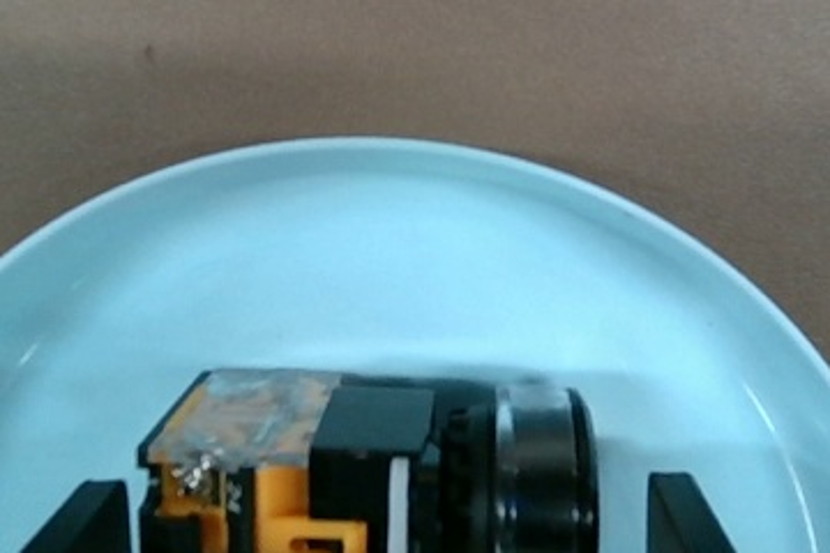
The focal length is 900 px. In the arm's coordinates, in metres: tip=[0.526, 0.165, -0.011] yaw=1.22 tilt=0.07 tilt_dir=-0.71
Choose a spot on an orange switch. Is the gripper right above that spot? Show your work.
Orange switch: pixel (363, 512)
Where the gripper would land: (393, 495)
Error right in the picture ~ 0.000 m
Error up in the picture ~ 0.018 m
Picture right, in the arm's axes = (cos(yaw), sin(yaw)) = (cos(1.22), sin(1.22)) = (0.344, 0.939)
Picture up, in the arm's axes = (-sin(yaw), cos(yaw)) = (-0.939, 0.344)
Move = error right * picture right + error up * picture up = 0.000 * (0.344, 0.939) + 0.018 * (-0.939, 0.344) = (-0.017, 0.006) m
New position = tip + move = (0.526, 0.165) + (-0.017, 0.006) = (0.509, 0.171) m
Length of the move = sqrt((-0.017)**2 + 0.006**2) = 0.018 m
Lined up (within 0.02 m)? 0.018 < 0.02, so yes
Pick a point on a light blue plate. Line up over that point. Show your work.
Light blue plate: pixel (397, 243)
Where the gripper would land: (393, 495)
Error right in the picture ~ 0.002 m
Error up in the picture ~ 0.049 m
Picture right, in the arm's axes = (cos(yaw), sin(yaw)) = (cos(1.22), sin(1.22)) = (0.344, 0.939)
Picture up, in the arm's axes = (-sin(yaw), cos(yaw)) = (-0.939, 0.344)
Move = error right * picture right + error up * picture up = 0.002 * (0.344, 0.939) + 0.049 * (-0.939, 0.344) = (-0.045, 0.019) m
New position = tip + move = (0.526, 0.165) + (-0.045, 0.019) = (0.481, 0.184) m
Length of the move = sqrt((-0.045)**2 + 0.019**2) = 0.049 m
Lined up already (within 0.02 m)? 0.049 >= 0.02, so no
